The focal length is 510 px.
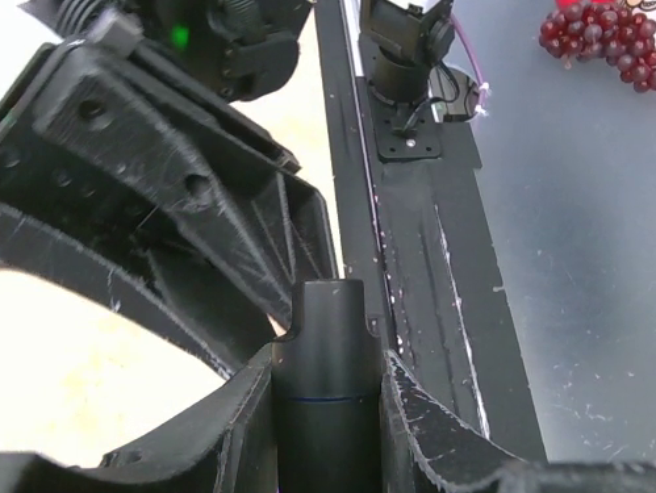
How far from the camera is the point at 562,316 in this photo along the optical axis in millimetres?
470

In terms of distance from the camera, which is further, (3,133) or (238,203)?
(238,203)

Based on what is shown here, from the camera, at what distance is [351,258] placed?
1.642 ft

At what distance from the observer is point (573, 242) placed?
0.513 m

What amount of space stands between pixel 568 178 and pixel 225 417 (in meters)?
0.554

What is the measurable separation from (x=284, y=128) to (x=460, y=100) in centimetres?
20.5

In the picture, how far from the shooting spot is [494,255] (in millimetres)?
500

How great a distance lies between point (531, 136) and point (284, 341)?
0.551 metres

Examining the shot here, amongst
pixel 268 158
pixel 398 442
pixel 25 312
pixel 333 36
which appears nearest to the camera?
pixel 398 442

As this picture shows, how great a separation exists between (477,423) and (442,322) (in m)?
0.094

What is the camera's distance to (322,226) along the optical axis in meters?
0.195

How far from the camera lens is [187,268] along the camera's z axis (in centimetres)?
18.8

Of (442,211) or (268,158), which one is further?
(442,211)

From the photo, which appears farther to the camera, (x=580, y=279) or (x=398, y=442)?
(x=580, y=279)

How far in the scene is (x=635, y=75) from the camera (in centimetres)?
61.6

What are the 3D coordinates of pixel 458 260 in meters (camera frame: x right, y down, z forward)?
(0.127, 0.014, 0.495)

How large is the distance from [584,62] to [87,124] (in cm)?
68.2

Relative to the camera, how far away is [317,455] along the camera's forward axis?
104mm

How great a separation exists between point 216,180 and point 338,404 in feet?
0.250

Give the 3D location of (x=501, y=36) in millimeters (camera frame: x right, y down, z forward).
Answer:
(227, -274, 668)

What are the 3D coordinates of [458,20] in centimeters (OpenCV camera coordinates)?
(17.1, -29.7, 67.8)

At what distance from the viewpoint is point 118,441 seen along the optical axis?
0.404m

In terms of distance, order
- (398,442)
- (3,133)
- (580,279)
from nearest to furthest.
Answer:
(398,442), (3,133), (580,279)
